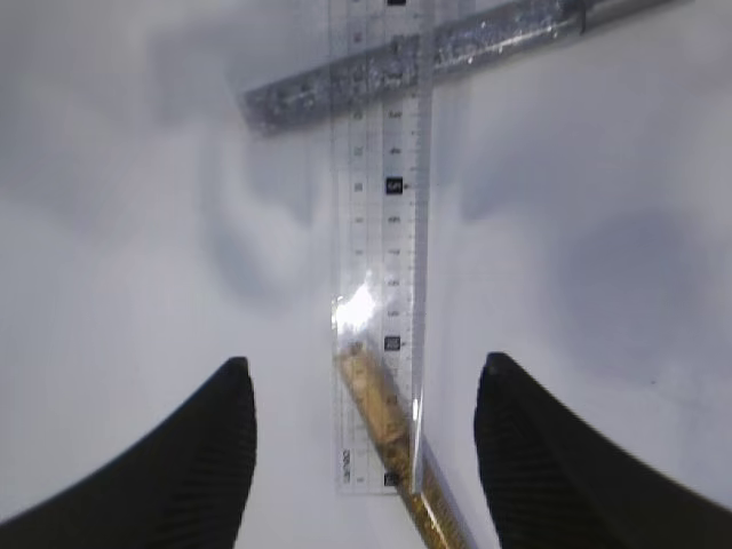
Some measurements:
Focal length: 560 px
Is a rightward sweep from the image centre the one that risks meeting the silver glitter glue stick at (504, 31)?
yes
To fix the centring error on the silver glitter glue stick at (504, 31), should the camera be rotated left or right?
right
Cutting away the image from the top down, is the ruler at (380, 142) gone before the silver glitter glue stick at (504, 31)?
no
